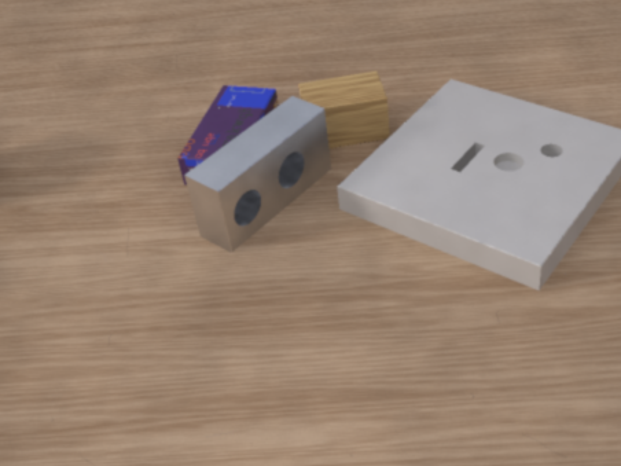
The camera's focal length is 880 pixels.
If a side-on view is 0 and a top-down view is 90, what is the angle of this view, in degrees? 42 degrees
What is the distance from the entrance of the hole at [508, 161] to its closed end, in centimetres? 0.5 cm
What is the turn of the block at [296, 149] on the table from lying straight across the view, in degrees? 50 degrees
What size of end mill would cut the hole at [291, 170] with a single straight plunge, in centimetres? 2.0 cm
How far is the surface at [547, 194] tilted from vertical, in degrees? 90 degrees
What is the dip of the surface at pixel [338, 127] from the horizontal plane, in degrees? 90 degrees
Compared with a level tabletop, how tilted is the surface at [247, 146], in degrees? 0 degrees
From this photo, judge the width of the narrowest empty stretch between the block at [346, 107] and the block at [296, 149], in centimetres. 0.5 cm
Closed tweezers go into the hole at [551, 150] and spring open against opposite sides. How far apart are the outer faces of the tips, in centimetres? 1.1 cm
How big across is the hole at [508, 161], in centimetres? 1.5 cm
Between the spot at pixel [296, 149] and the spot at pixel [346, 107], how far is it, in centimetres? 4.7 cm
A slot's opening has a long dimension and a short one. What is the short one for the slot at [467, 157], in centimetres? 0.6 cm
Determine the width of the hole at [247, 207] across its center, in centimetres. 1.9 cm
